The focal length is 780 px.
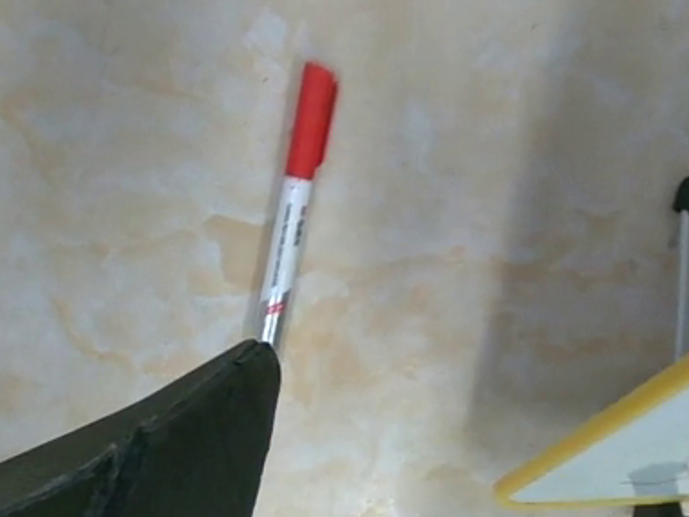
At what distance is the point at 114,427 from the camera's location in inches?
4.26

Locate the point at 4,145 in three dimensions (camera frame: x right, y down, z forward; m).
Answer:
(-0.108, -0.037, 0.279)

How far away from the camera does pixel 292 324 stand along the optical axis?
0.309m

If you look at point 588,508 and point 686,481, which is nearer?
point 686,481

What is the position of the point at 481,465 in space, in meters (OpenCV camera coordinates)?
(0.060, 0.090, 0.336)

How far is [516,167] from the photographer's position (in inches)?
12.66

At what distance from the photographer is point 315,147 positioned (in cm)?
29.4

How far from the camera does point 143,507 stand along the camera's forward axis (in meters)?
0.101

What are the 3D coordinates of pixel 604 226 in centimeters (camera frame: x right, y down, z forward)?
(11.6, -1.4, 33.5)

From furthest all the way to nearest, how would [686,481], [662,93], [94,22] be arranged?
[662,93]
[686,481]
[94,22]

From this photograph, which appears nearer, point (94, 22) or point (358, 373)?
point (94, 22)

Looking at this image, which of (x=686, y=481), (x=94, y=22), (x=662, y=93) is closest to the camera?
(x=94, y=22)

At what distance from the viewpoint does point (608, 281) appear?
339mm

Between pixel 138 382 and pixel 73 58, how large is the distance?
113 millimetres

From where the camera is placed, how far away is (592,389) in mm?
345

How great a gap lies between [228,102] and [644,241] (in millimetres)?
189

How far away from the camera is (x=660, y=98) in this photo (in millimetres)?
333

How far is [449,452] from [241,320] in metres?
0.105

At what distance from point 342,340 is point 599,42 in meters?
0.167

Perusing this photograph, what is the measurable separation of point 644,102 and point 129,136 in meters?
0.212

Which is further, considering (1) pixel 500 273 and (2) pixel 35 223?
(1) pixel 500 273

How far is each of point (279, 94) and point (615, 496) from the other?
0.210 meters

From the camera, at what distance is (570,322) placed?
337mm
